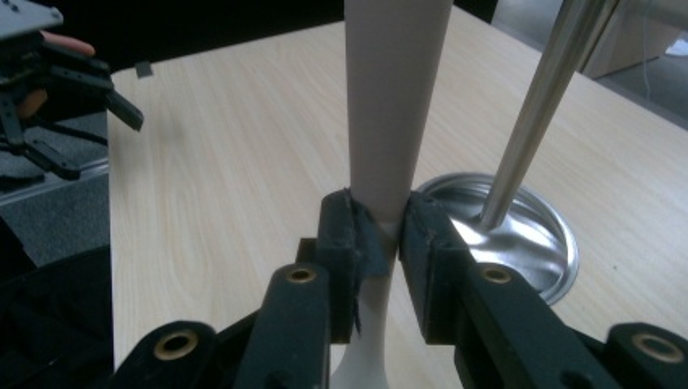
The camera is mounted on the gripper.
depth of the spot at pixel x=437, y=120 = 42 centimeters.
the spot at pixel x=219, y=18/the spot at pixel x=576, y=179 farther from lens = The spot at pixel x=219, y=18.
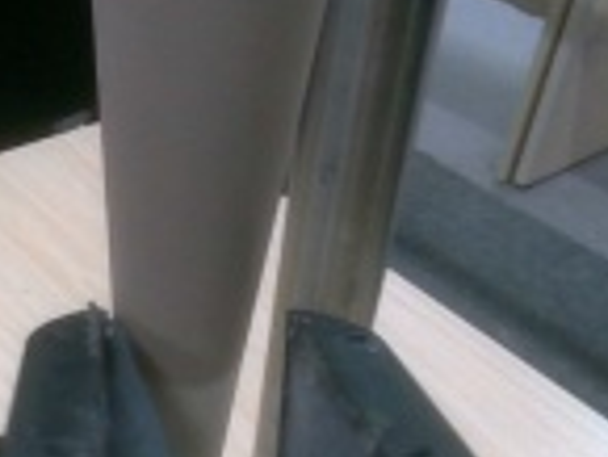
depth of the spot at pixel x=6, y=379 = 47 centimeters.
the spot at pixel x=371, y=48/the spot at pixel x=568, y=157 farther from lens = The spot at pixel x=568, y=157.
